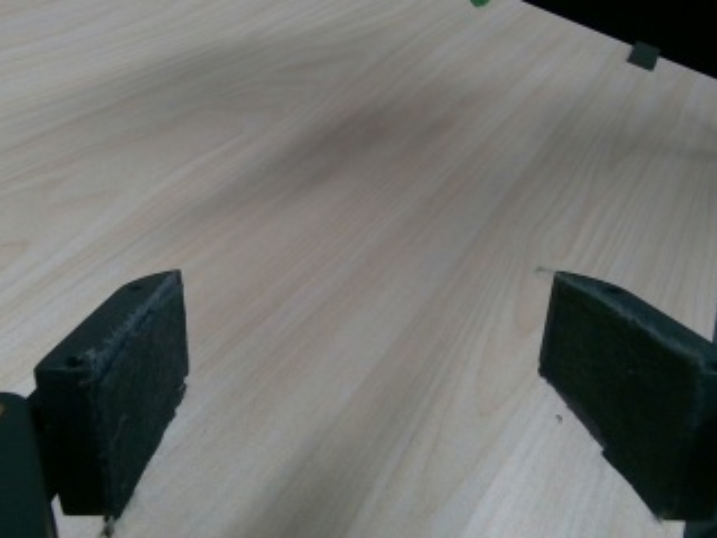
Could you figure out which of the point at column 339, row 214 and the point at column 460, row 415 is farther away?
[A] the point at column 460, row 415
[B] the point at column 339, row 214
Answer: [B] the point at column 339, row 214
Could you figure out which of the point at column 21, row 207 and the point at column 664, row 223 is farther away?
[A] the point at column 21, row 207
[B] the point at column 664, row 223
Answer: [B] the point at column 664, row 223
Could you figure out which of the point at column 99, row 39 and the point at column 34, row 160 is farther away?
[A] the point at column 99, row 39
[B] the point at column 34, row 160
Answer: [A] the point at column 99, row 39
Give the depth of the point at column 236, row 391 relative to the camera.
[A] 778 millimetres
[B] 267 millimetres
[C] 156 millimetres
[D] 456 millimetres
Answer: [C] 156 millimetres
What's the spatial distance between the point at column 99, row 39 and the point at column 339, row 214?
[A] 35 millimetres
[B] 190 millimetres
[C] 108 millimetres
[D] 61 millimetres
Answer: [B] 190 millimetres
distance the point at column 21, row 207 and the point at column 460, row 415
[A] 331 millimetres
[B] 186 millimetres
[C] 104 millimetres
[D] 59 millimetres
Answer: [B] 186 millimetres
